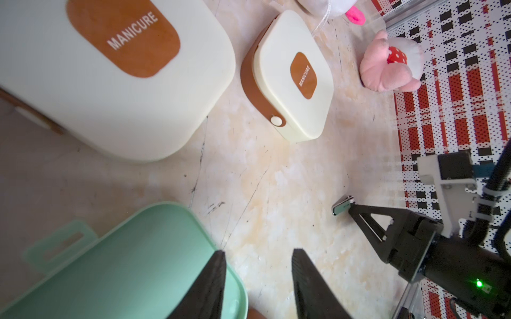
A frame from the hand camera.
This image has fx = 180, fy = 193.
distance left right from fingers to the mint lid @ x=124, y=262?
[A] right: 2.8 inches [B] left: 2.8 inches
[B] left: 2.8 inches
